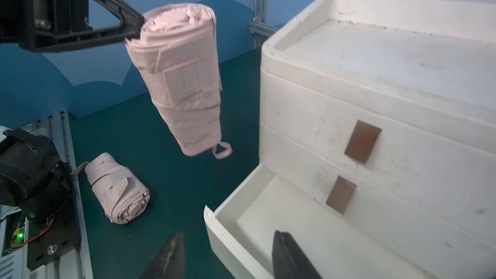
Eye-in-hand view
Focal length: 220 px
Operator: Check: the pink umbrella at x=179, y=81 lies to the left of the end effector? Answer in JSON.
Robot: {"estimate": true}
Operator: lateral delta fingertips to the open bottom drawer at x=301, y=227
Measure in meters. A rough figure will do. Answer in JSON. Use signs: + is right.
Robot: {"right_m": 0.12}
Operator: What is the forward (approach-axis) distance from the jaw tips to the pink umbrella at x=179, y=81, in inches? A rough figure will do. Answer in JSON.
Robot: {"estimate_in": 5}
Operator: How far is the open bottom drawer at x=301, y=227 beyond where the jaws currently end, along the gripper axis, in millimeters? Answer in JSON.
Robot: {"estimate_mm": 184}
